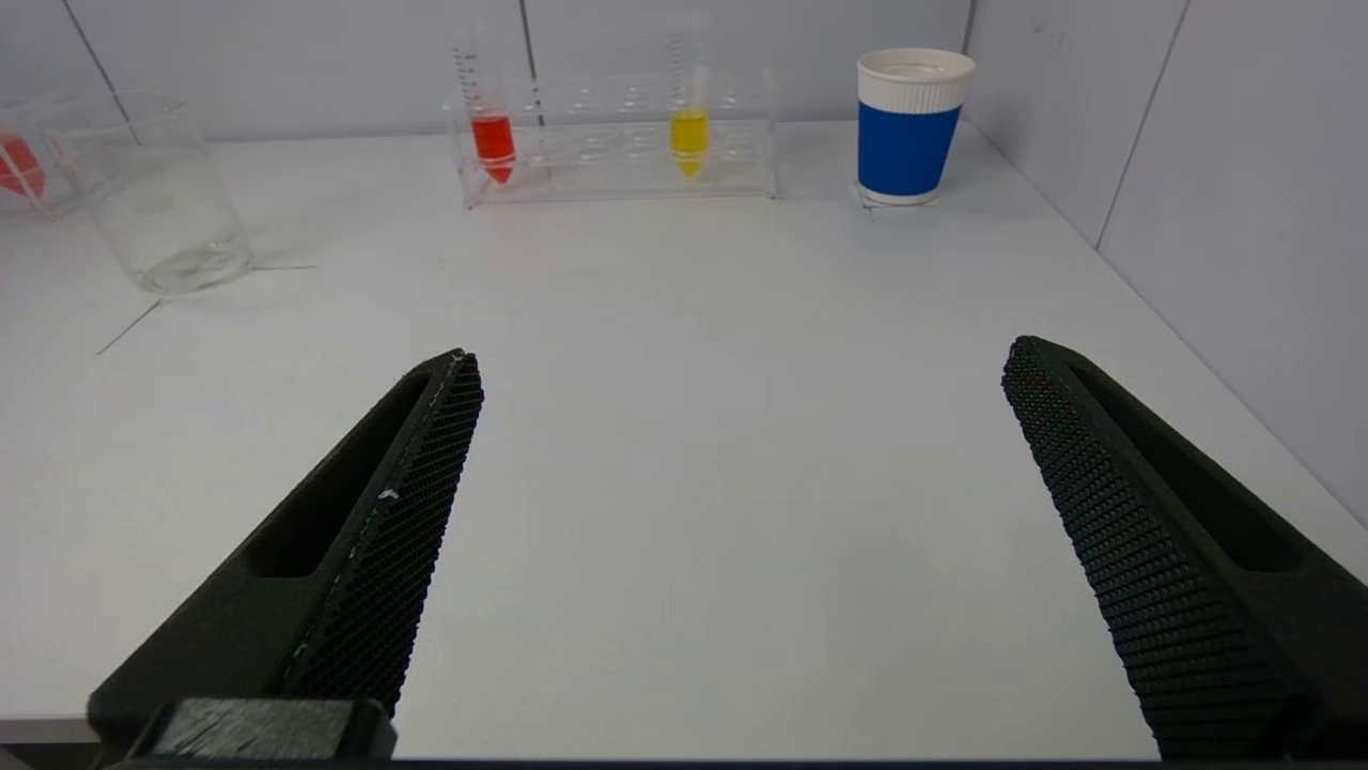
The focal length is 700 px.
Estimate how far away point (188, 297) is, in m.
0.438
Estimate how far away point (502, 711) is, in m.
0.221
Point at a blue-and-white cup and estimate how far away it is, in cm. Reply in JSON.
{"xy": [914, 78], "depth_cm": 44.3}
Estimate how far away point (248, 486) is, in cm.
30.4
